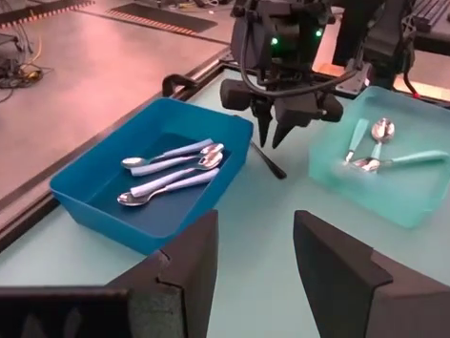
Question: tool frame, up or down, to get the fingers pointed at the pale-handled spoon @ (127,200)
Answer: Down

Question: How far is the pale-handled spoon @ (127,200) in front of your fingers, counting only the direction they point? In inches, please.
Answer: 12.1 inches

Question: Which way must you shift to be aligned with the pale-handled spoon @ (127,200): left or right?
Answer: Left

